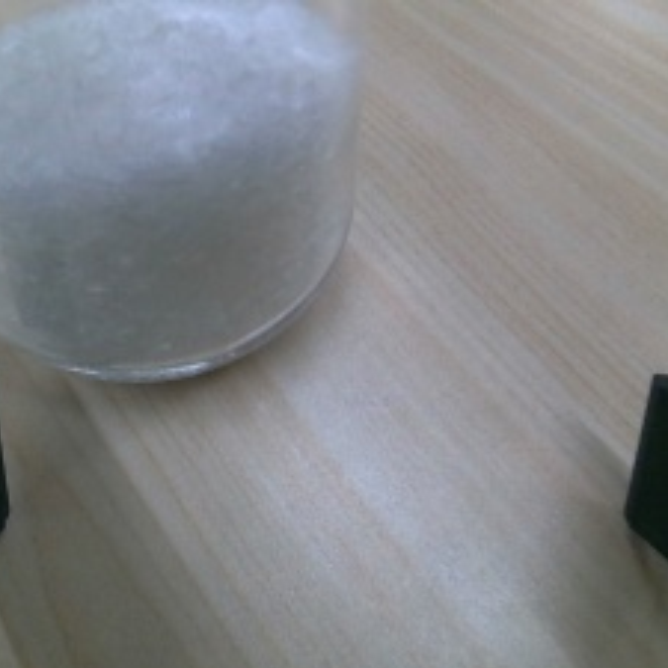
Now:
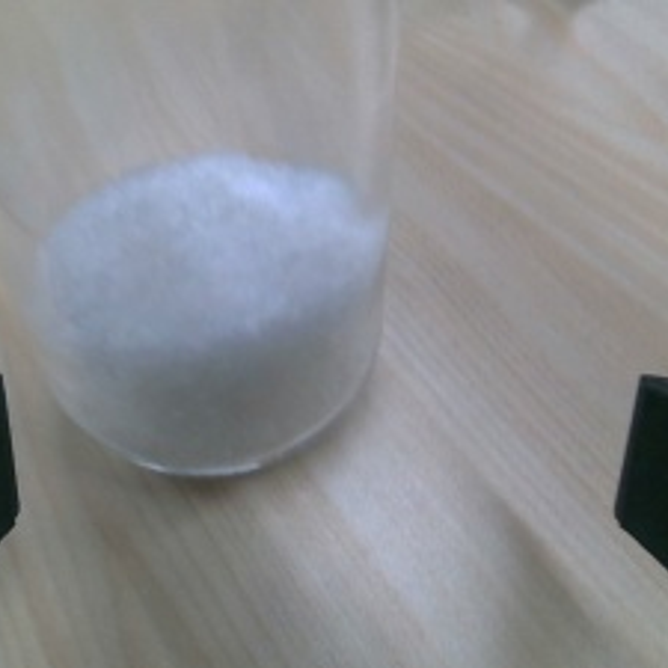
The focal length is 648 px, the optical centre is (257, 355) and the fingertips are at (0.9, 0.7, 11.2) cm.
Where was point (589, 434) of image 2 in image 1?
[592, 330]
